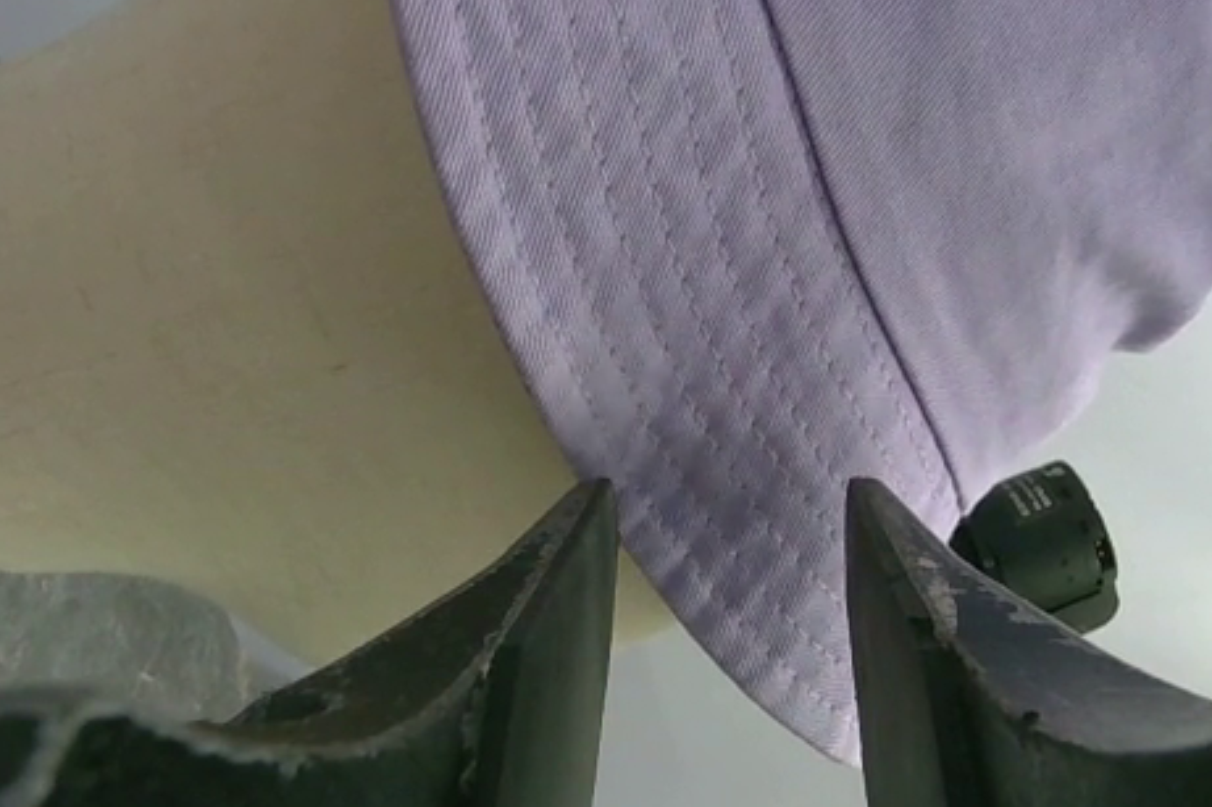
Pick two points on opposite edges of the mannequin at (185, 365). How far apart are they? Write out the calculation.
True size ≈ 12.2 cm
Endpoints: (69, 39), (285, 646)
Size in pixels = √((285 - 69)² + (646 - 39)²) = 644 px
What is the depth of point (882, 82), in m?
0.140
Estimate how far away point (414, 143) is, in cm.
15.8
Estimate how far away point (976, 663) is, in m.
0.081
